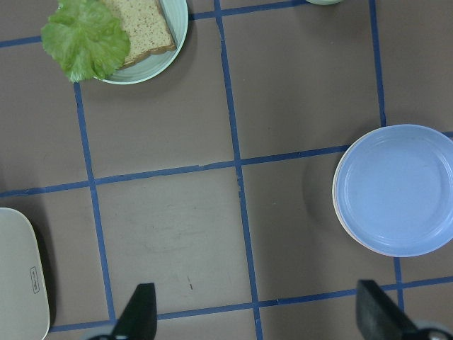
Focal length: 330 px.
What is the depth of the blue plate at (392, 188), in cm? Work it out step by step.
Actual size ≈ 20.4 cm
Edge pixels: (392, 126), (392, 256)
Size in the image = 256 - 126 = 130 px
Depth = focal length * actual size / size in the image = 330 * 20.4 / 130 = 51.8 cm
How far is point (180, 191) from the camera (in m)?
0.542
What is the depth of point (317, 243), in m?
0.546
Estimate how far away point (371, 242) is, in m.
0.524
